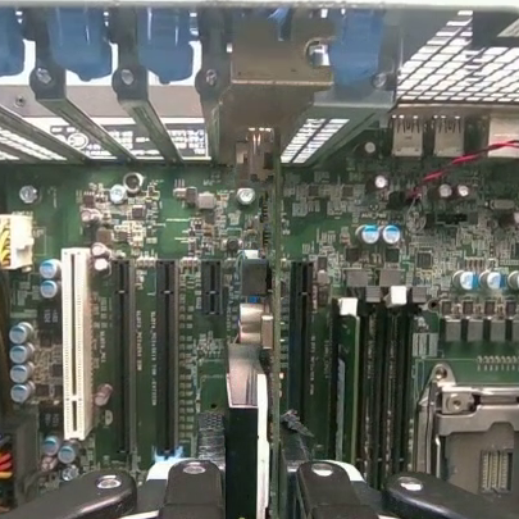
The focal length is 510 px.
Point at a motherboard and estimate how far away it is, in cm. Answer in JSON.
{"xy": [201, 235], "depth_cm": 23.4}
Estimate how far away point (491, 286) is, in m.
0.228
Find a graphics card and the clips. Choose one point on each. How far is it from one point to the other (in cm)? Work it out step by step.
Graphics card: at (245, 453), depth: about 12.4 cm
Clips: at (80, 39), depth: about 10.7 cm
Offset across the image: about 10.1 cm
Depth offset = 12.4 - 10.7 = 1.7 cm
Straight-line distance = sqrt(offset across the image^2 + depth offset^2) = sqrt(10.1^2 + 1.7^2) = 10.2 cm
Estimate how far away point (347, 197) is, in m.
0.232
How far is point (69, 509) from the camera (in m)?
0.088
